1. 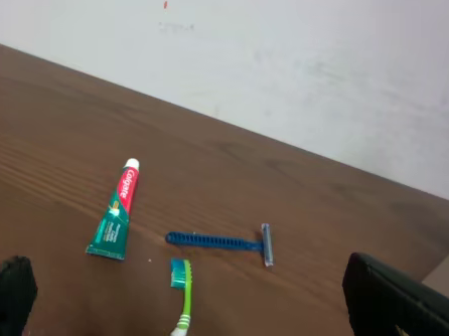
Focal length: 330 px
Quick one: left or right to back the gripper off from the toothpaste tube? Right
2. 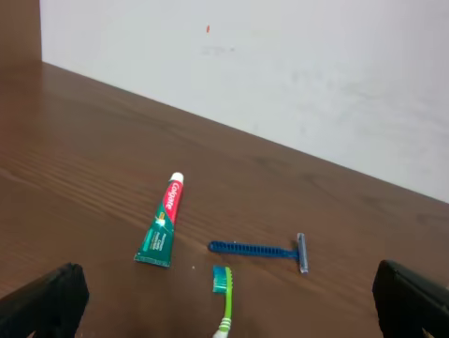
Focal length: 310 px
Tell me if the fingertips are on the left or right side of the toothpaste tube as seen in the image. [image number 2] Right
